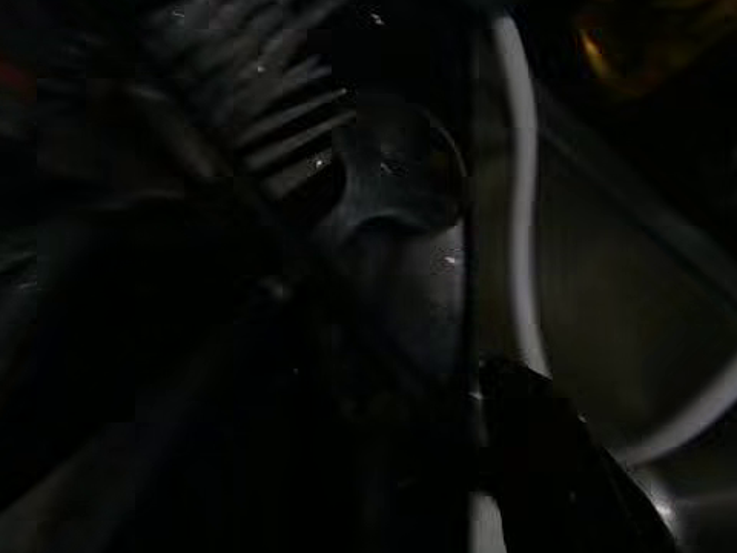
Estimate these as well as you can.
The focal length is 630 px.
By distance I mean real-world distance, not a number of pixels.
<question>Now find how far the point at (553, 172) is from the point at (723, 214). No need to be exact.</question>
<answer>Approx. 5 in</answer>
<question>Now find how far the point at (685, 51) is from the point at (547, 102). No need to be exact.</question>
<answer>Approx. 3 in</answer>
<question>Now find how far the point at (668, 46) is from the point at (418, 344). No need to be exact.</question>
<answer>Approx. 12 in</answer>
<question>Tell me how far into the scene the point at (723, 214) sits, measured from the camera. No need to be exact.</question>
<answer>Approx. 16 in</answer>
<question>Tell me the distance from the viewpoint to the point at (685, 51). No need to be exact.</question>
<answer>Approx. 13 in</answer>
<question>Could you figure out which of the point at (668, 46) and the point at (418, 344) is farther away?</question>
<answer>The point at (668, 46)</answer>
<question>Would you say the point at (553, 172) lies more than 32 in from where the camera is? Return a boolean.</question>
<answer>False</answer>
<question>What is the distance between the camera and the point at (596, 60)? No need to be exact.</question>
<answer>Approx. 14 in</answer>
